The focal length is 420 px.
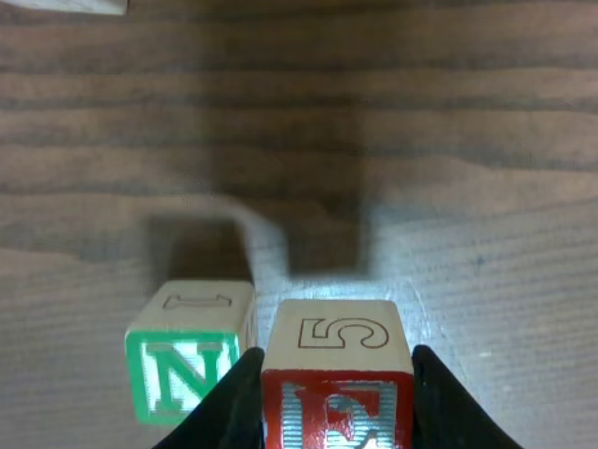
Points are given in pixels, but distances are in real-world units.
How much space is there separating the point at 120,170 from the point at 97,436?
0.329 feet

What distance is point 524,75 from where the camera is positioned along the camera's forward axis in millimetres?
117

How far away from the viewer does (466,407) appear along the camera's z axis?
6.4 cm

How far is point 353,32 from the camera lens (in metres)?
0.115

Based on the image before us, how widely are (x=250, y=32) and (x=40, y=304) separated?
0.109 m

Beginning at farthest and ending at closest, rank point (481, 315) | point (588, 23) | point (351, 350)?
1. point (481, 315)
2. point (588, 23)
3. point (351, 350)

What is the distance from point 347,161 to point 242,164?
3.2 centimetres

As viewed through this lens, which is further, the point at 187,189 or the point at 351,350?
the point at 187,189

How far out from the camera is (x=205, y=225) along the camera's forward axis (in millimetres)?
133

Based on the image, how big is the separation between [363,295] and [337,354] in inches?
2.19

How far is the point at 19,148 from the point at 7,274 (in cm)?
4.2

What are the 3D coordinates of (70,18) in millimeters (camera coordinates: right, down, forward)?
(-62, -56, 117)

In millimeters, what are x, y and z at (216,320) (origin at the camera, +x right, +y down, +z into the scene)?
(-22, 26, 115)

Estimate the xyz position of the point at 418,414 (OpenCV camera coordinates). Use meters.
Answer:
(0.022, 0.035, 0.076)

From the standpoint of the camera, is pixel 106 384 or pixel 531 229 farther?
pixel 106 384

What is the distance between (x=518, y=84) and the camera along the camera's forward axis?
0.385 feet

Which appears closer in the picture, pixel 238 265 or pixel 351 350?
pixel 351 350

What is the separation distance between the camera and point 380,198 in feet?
0.421

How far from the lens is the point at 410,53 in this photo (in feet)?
0.381

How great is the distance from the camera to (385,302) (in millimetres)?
106

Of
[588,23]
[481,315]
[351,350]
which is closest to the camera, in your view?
[351,350]

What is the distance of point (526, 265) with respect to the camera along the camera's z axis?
133 millimetres

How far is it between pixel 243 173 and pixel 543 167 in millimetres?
92
